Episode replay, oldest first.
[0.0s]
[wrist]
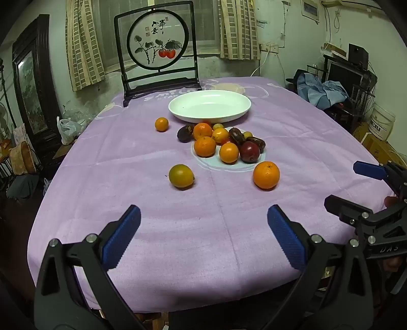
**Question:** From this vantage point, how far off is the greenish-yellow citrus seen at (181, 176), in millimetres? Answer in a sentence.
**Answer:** From the lens, the greenish-yellow citrus seen at (181, 176) is about 242mm away.

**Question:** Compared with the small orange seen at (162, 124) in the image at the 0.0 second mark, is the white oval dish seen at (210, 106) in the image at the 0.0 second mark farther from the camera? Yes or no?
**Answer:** Yes.

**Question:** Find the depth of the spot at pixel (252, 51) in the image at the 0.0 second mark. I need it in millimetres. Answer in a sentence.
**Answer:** The spot at pixel (252, 51) in the image at the 0.0 second mark sits 967mm from the camera.

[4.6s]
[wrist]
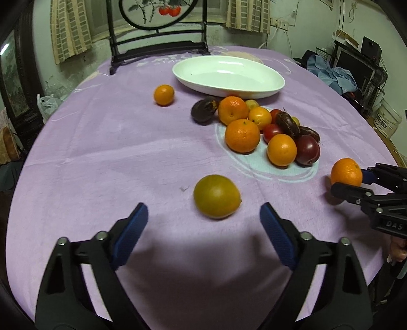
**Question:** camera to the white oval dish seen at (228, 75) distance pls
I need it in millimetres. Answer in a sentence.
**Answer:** Along the camera's viewing axis, the white oval dish seen at (228, 75) is 341mm out.

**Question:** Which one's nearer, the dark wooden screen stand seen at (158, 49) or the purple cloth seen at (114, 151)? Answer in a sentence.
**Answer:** Out of the dark wooden screen stand seen at (158, 49) and the purple cloth seen at (114, 151), closest to the camera is the purple cloth.

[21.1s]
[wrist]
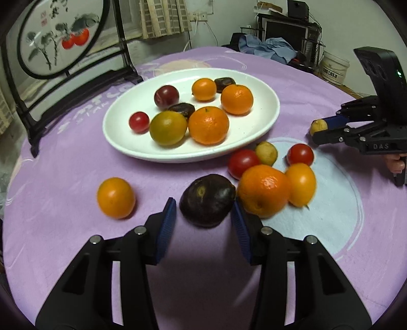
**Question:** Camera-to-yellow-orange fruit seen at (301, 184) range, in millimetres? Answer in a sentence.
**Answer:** Seen from the camera, the yellow-orange fruit seen at (301, 184) lies at a depth of 110mm.

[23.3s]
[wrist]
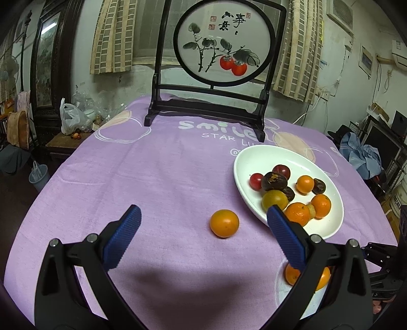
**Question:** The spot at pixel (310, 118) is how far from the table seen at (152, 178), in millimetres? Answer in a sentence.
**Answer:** The Euclidean distance from the table seen at (152, 178) to the spot at pixel (310, 118) measures 1332mm.

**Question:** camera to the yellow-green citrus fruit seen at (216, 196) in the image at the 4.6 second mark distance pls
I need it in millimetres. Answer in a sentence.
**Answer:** The distance between the camera and the yellow-green citrus fruit seen at (216, 196) in the image at the 4.6 second mark comes out to 121mm.

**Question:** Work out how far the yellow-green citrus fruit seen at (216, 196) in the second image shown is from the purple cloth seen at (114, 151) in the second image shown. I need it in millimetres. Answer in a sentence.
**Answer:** From the yellow-green citrus fruit seen at (216, 196) in the second image shown to the purple cloth seen at (114, 151) in the second image shown it is 149mm.

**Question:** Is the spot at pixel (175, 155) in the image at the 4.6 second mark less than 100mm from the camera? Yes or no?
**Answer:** No.

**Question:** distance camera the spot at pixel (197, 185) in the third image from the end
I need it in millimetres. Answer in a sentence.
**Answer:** The spot at pixel (197, 185) in the third image from the end lies at roughly 132mm from the camera.

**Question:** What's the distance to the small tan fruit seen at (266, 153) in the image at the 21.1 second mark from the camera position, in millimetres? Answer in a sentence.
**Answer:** The small tan fruit seen at (266, 153) in the image at the 21.1 second mark has a depth from the camera of 142mm.

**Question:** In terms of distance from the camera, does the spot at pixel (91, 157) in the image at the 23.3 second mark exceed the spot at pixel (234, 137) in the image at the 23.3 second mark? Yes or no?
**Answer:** No.

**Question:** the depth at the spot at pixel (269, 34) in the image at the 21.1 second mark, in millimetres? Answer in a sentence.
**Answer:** The z-distance from the camera to the spot at pixel (269, 34) in the image at the 21.1 second mark is 1040mm.

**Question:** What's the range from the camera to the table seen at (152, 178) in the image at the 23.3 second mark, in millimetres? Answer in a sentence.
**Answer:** The depth of the table seen at (152, 178) in the image at the 23.3 second mark is 254mm.

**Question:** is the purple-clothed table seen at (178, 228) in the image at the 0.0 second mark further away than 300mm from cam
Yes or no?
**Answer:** No.

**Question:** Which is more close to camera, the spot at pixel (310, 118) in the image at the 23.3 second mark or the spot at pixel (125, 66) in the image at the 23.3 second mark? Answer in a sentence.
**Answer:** The spot at pixel (310, 118) in the image at the 23.3 second mark and the spot at pixel (125, 66) in the image at the 23.3 second mark differ in depth, and the closer of them is the spot at pixel (125, 66) in the image at the 23.3 second mark.

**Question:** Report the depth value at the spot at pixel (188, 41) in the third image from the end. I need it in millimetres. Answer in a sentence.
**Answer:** Measured from the camera, the spot at pixel (188, 41) in the third image from the end is 453mm away.

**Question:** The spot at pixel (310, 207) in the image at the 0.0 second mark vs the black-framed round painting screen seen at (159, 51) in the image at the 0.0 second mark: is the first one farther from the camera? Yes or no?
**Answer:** No.

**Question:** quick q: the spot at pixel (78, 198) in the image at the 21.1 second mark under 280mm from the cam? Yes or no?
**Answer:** Yes.

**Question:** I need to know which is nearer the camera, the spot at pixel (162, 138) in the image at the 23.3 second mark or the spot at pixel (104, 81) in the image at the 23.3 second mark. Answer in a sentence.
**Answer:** Checking the spot at pixel (162, 138) in the image at the 23.3 second mark against the spot at pixel (104, 81) in the image at the 23.3 second mark, the one with less depth is the spot at pixel (162, 138) in the image at the 23.3 second mark.

